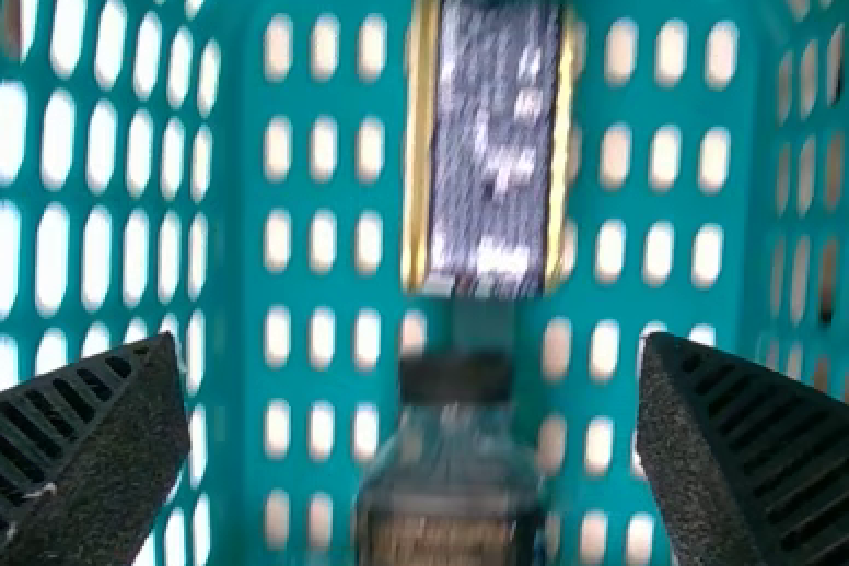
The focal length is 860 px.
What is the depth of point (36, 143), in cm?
22.2
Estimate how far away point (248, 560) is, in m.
0.35
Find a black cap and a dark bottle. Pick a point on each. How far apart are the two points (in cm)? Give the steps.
Black cap: pixel (432, 376), depth: about 28.0 cm
Dark bottle: pixel (451, 556), depth: about 26.8 cm
Offset across the image: about 5.6 cm
Depth offset = 28.0 - 26.8 = 1.2 cm
Total distance = sqrt(offset across the image^2 + depth offset^2) = sqrt(5.6^2 + 1.2^2) = 5.7 cm
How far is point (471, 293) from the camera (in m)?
0.28
